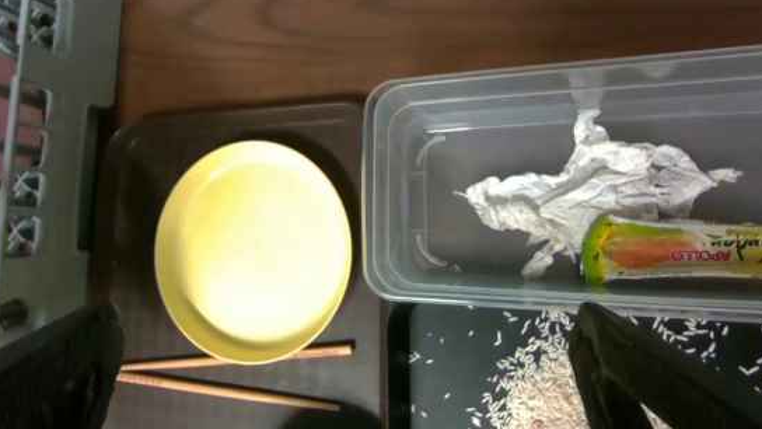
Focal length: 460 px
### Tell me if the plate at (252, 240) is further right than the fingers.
no

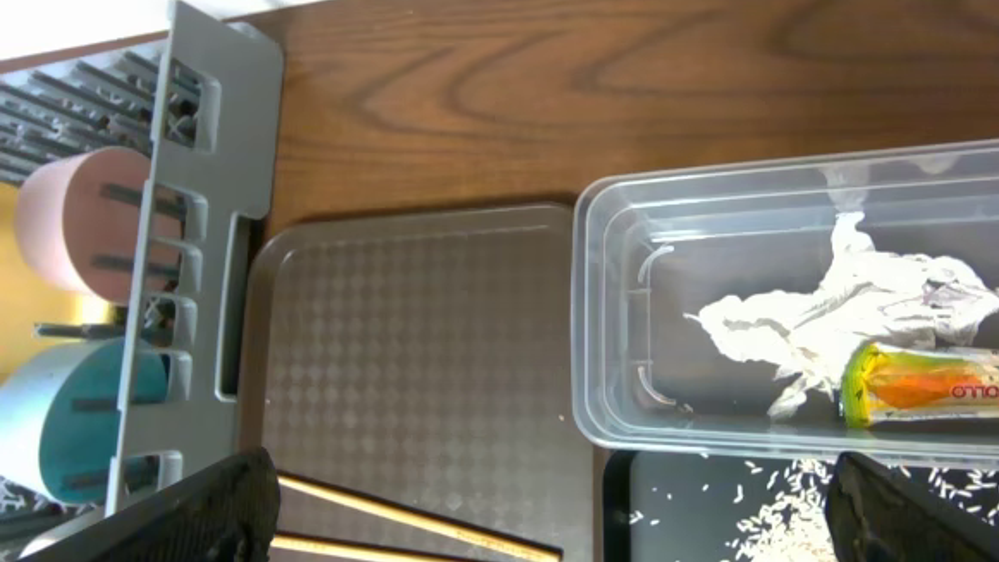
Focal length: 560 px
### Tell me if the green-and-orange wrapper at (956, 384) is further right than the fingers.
yes

